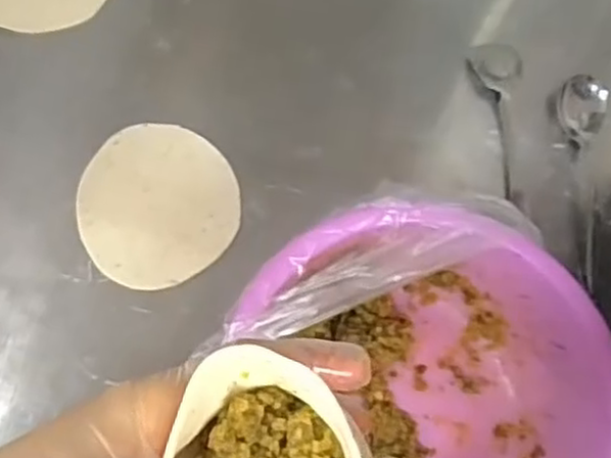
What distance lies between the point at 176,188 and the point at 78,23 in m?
0.176

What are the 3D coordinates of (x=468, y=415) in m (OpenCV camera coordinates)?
(0.125, 0.146, 0.606)

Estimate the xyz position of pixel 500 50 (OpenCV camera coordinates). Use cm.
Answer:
(16.9, -15.9, 67.7)

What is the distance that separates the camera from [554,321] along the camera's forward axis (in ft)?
1.818

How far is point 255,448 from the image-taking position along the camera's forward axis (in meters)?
0.250

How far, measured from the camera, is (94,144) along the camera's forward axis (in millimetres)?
616

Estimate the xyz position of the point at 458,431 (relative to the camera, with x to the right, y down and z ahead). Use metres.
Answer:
(0.116, 0.158, 0.601)

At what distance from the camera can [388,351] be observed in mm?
575

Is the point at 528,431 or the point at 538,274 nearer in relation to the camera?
the point at 538,274

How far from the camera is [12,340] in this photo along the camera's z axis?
566 mm

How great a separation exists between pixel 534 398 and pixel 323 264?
8.26 inches

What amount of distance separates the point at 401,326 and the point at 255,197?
6.14 inches

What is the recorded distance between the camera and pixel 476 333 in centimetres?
61.3

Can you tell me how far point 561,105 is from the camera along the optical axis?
2.191 feet

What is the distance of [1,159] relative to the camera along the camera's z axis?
1.959 ft

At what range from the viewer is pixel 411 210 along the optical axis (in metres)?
0.519

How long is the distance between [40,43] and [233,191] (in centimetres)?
21.4

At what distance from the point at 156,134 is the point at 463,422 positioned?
34.0 cm

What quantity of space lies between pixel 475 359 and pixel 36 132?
16.11 inches
